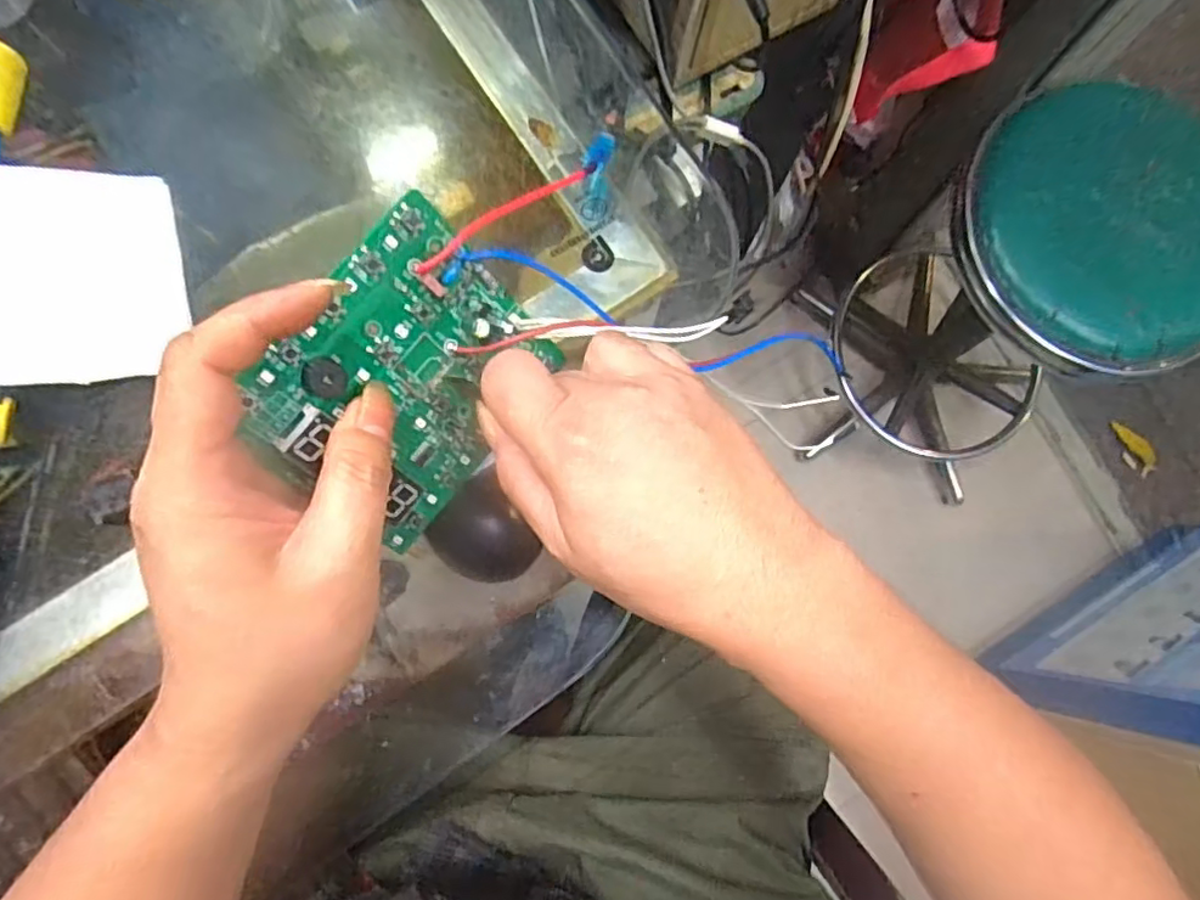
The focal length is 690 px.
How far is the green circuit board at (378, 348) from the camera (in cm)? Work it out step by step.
Edges: (450, 224), (259, 443)
True size ≈ 11.3 cm
Apparent size = √((450 - 259)² + (443 - 224)²) = 291 px
Depth = focal length × true size / apparent size = 690 × 11.3 / 291 = 26.8 cm
